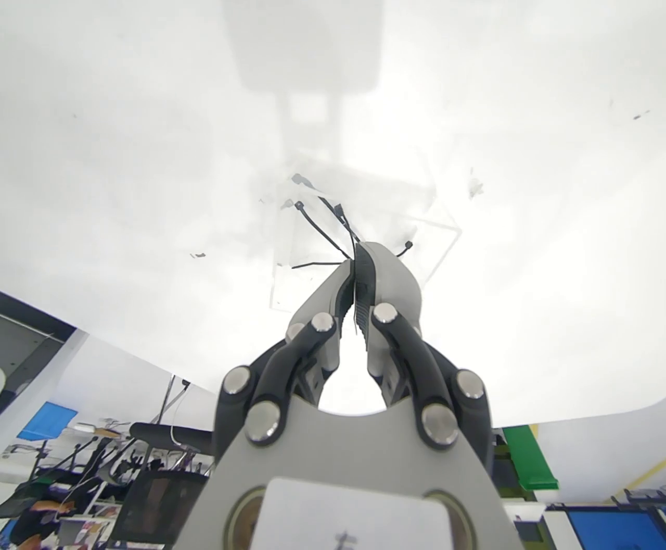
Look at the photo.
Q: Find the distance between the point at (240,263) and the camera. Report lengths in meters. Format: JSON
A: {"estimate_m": 0.187}
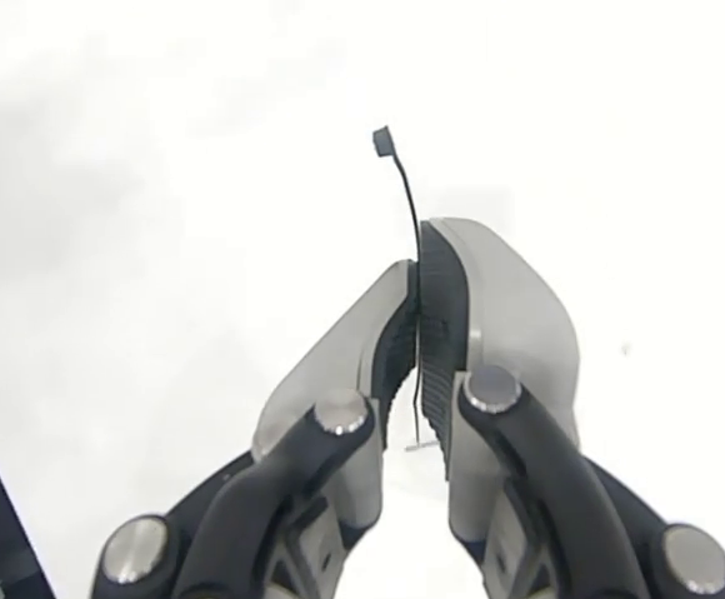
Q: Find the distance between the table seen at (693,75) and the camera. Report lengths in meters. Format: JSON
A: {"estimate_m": 0.271}
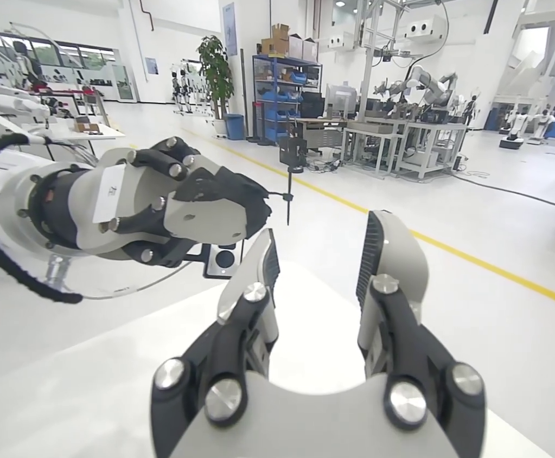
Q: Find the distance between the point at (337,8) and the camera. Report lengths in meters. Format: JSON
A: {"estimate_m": 5.817}
